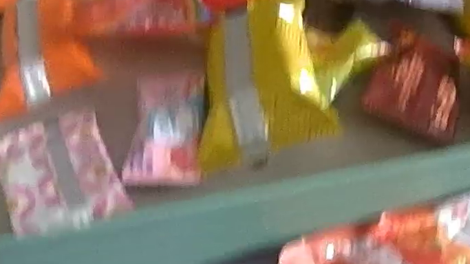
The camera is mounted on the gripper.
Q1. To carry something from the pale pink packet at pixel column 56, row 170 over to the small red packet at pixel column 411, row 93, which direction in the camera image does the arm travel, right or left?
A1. Right.

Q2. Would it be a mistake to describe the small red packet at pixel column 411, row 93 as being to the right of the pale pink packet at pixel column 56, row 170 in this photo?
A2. No.

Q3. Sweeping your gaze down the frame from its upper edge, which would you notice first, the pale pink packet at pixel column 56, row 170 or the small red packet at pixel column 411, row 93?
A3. The small red packet.

